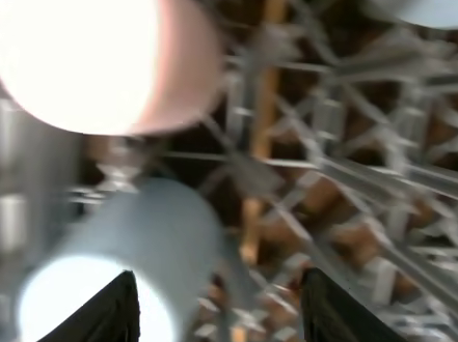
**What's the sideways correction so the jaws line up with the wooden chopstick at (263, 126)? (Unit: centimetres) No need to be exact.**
Right: 3 centimetres.

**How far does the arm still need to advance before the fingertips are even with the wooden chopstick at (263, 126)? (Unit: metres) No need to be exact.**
0.12 metres.

